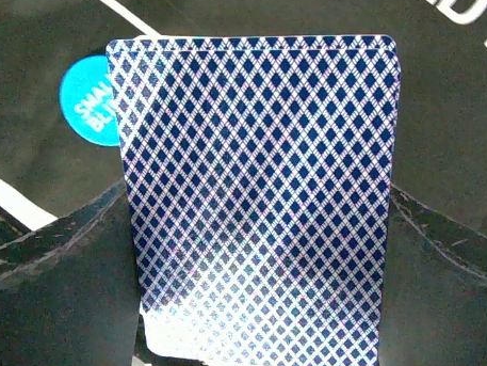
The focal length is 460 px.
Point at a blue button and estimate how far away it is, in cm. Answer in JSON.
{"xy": [86, 91], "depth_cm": 24.7}
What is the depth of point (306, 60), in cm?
9.8
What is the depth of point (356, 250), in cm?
10.8
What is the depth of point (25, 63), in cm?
25.2
